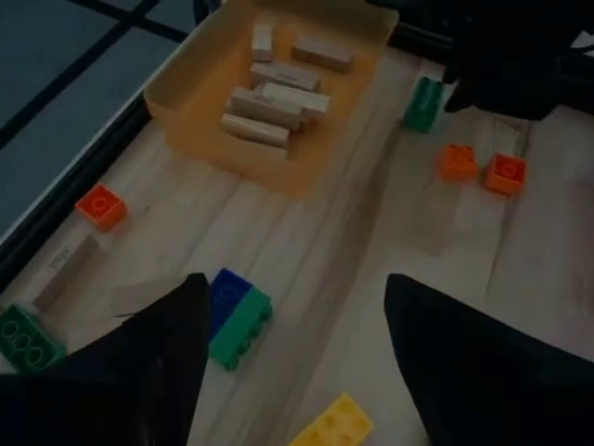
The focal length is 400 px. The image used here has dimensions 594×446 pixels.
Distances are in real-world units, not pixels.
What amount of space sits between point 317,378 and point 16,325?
0.245m

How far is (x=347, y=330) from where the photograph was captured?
13.73 inches

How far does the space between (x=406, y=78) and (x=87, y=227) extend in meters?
0.403

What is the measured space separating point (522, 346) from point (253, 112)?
0.380 meters

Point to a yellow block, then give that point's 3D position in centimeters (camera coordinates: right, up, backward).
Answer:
[332,420], at (2.5, -14.5, -29.5)

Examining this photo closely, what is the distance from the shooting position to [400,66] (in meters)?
0.516

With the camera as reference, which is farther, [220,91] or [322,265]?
[220,91]

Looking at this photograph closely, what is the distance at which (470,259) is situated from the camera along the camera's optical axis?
0.392 m

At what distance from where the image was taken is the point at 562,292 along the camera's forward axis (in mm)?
384

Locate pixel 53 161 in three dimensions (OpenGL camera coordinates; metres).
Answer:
(-0.864, 0.218, -1.354)

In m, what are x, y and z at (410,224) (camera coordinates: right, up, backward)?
(0.111, -0.002, -0.405)

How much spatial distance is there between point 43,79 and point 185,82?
1475mm

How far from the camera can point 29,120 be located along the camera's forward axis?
4.697 ft

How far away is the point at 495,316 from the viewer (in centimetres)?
36.7

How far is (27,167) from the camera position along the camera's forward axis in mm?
1335

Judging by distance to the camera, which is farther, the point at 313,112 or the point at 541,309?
the point at 313,112

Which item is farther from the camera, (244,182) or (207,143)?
(244,182)

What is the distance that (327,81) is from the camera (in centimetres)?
48.9
